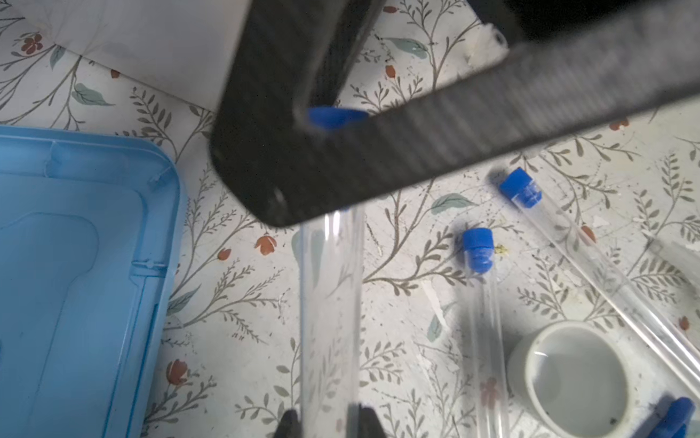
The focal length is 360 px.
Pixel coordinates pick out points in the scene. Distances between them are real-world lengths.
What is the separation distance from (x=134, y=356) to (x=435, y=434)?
0.155 meters

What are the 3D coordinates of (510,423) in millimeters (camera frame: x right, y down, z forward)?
(78, 94, 182)

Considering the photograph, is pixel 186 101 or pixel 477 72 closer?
pixel 477 72

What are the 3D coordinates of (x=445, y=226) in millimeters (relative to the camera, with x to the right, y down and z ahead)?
(54, 4, 213)

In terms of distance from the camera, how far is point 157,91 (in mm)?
234

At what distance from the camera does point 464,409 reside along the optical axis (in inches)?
7.22

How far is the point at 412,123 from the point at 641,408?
220 millimetres

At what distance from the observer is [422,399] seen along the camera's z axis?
183 millimetres

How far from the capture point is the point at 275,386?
7.16 inches

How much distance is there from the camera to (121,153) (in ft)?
0.692

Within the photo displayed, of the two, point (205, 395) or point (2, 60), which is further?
point (2, 60)

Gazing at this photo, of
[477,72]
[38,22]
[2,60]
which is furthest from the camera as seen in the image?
[2,60]

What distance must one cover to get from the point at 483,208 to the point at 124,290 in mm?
207

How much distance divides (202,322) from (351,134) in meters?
0.176

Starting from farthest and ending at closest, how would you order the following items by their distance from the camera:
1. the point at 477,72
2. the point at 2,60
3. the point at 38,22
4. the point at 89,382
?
the point at 2,60 > the point at 38,22 > the point at 89,382 > the point at 477,72

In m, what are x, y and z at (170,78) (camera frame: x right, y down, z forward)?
(-0.105, -0.076, 0.203)

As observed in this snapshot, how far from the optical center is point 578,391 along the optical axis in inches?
6.87

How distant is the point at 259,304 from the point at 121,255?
0.270ft

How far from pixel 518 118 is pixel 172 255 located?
7.21 inches

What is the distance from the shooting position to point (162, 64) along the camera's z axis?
191 millimetres

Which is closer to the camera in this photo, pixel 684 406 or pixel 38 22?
pixel 684 406

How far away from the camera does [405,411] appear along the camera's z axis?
181 millimetres

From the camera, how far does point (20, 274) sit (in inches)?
7.38
